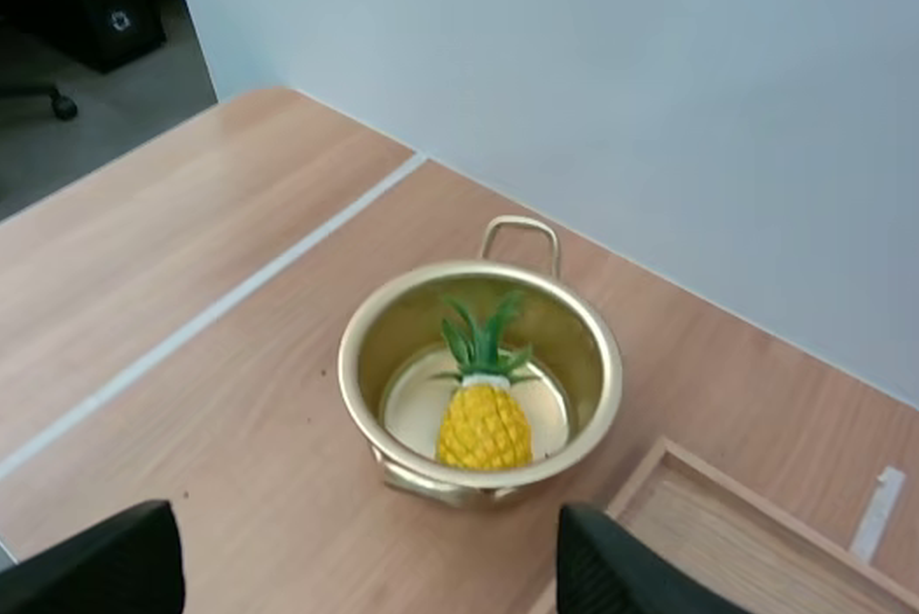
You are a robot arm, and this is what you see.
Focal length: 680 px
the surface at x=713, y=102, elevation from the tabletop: 0.15 m
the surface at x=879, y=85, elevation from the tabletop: 0.20 m
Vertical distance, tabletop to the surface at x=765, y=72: 0.18 m
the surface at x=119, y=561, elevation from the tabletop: 0.29 m
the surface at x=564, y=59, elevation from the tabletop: 0.14 m
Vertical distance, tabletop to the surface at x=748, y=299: 0.02 m
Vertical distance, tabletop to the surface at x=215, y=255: 0.00 m
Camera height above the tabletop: 0.39 m
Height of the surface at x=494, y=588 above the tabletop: 0.00 m
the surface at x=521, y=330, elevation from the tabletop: 0.03 m
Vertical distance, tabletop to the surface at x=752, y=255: 0.06 m
